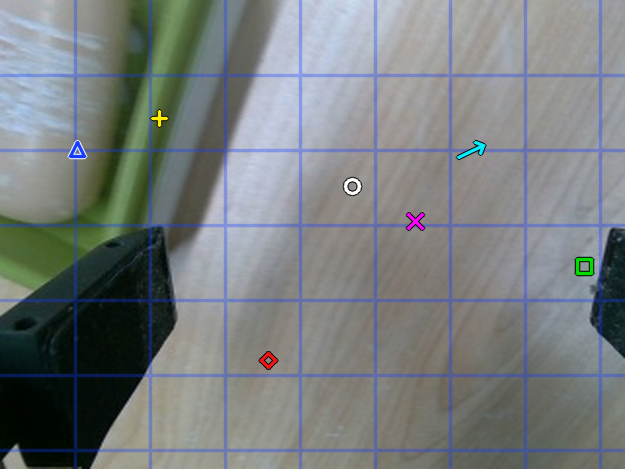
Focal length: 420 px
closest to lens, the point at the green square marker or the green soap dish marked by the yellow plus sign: the green soap dish marked by the yellow plus sign
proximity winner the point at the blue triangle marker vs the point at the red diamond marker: the point at the blue triangle marker
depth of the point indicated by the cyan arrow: 136 millimeters
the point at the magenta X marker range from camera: 147 millimeters
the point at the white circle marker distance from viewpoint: 147 millimeters
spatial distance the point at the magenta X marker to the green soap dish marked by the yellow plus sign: 87 millimeters
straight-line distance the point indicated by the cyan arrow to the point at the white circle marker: 46 millimeters
